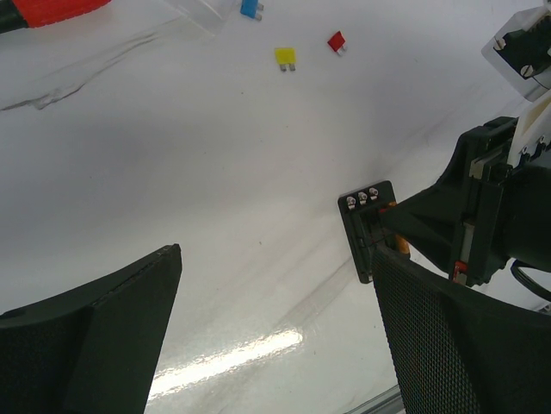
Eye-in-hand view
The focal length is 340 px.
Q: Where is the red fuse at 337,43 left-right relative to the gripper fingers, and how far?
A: Right: 0.067 m.
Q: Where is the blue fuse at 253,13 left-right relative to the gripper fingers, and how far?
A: Left: 0.012 m.
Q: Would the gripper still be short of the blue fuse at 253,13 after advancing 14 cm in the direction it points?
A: Yes.
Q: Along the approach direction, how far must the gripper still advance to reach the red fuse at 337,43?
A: 0.247 m.
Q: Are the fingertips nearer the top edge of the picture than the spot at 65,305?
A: Yes.
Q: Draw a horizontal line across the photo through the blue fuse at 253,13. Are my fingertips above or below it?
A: Below.
